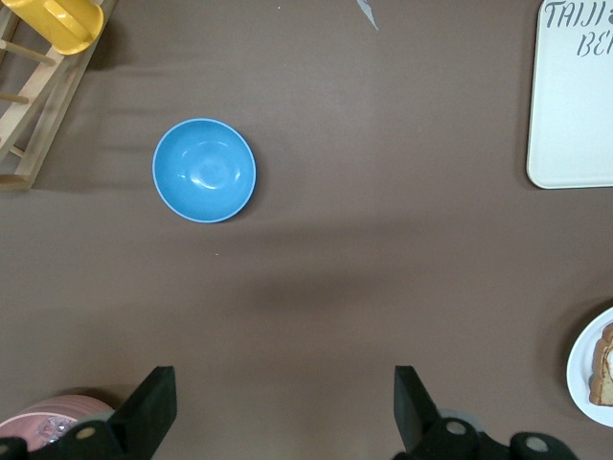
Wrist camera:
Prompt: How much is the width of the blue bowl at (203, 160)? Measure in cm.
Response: 13.3 cm

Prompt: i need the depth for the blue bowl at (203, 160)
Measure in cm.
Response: 51.4 cm

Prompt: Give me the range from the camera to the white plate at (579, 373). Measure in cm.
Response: 58.6 cm

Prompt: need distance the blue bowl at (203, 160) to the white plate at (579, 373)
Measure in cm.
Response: 66.7 cm

